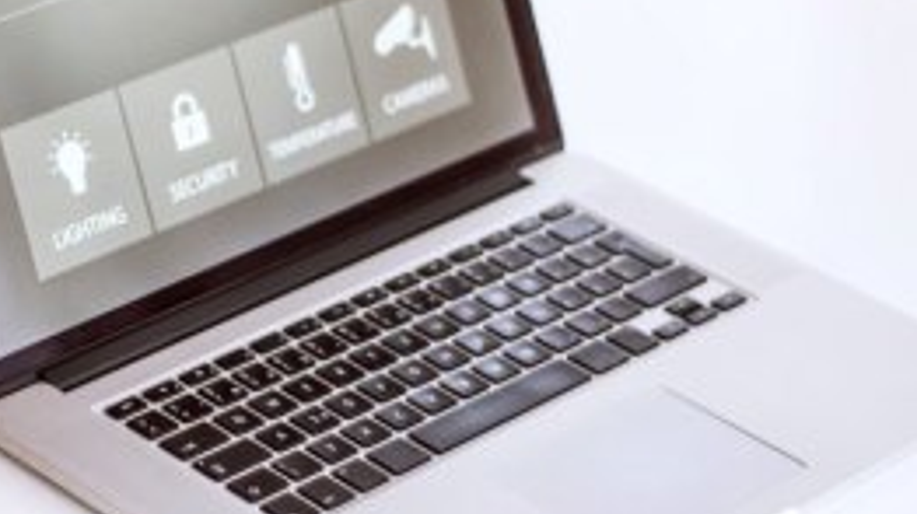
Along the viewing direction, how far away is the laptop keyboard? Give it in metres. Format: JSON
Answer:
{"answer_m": 1.65}
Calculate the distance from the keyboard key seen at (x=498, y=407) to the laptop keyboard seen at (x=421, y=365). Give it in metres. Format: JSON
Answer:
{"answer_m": 0.04}
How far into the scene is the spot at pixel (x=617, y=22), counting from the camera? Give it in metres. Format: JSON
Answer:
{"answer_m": 1.96}
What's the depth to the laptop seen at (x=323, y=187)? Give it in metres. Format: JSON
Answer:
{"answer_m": 1.71}
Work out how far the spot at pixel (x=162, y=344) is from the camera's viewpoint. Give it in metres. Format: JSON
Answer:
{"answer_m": 1.65}
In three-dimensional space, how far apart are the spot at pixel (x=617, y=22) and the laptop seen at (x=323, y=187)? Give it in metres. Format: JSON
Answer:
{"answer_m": 0.30}
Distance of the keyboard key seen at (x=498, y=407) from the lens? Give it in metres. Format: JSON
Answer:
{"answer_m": 1.63}
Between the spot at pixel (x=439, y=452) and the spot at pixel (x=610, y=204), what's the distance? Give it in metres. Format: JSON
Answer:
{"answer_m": 0.20}
